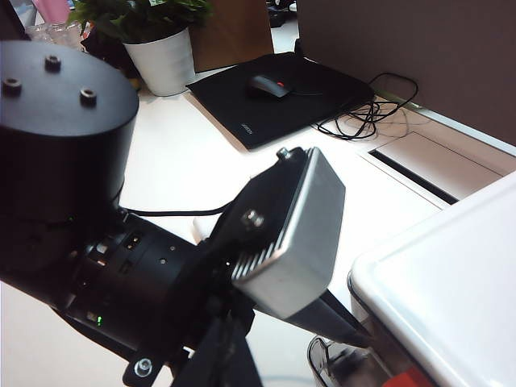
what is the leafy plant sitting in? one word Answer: pot
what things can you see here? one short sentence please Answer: there's a black and silver robot gripper, a potted plant, a computer mouse on a pad, some thin cables and a white object with rounded edges on a white table.
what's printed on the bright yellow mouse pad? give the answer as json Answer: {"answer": "the mouse pad is black, not yellow, and the small print on it is too blurry to read"}
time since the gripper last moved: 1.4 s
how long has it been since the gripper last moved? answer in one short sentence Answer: it's been 1.4 s since the gripper last moved.
